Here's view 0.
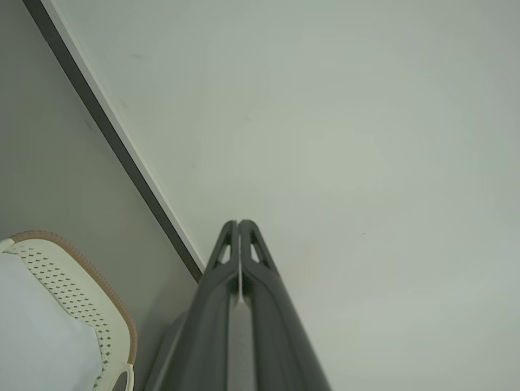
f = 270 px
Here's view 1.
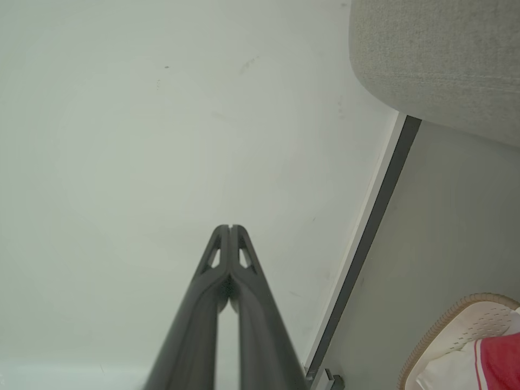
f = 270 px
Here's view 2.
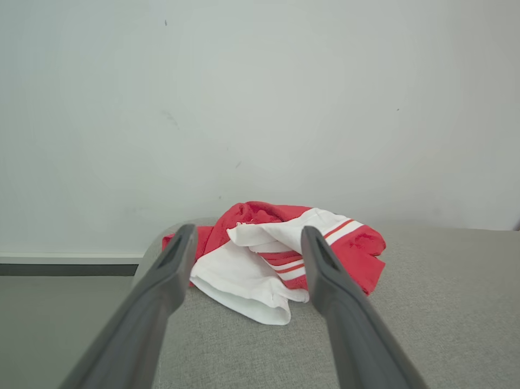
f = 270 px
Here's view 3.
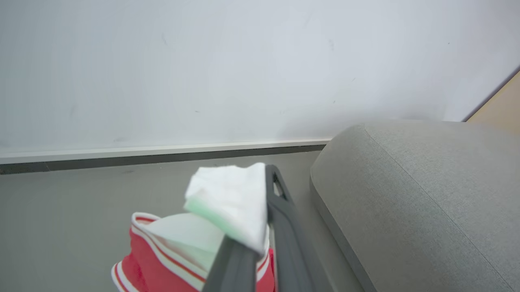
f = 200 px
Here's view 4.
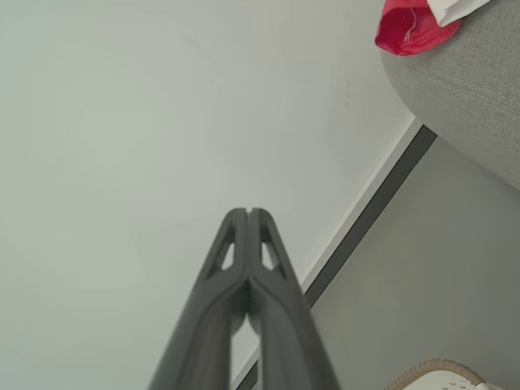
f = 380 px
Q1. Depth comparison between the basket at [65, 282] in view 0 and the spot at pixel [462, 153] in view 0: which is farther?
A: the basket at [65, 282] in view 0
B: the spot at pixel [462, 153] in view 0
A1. B

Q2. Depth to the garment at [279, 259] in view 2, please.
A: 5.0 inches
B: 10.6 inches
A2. B

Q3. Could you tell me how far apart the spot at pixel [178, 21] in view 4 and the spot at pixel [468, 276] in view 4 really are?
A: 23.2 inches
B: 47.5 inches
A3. A

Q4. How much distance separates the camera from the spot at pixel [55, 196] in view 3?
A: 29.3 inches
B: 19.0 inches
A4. B

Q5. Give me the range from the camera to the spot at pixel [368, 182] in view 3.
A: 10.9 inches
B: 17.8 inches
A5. B

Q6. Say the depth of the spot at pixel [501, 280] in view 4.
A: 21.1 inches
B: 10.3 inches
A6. A

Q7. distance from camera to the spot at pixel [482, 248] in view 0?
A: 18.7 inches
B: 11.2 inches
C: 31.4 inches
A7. C

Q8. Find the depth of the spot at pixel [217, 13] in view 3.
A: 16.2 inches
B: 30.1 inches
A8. A

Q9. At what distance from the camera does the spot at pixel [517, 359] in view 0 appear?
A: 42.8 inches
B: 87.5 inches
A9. A

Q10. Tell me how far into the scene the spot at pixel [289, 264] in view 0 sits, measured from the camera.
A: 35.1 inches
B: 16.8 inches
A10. A

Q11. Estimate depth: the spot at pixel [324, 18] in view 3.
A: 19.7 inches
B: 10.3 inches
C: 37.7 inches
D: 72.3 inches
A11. A

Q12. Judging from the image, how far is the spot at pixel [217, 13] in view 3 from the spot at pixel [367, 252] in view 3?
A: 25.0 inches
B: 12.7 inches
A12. A

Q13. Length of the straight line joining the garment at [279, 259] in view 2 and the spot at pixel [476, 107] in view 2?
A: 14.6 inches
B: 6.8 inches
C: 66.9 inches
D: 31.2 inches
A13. D

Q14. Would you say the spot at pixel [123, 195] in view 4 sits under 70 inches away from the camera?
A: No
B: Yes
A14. B

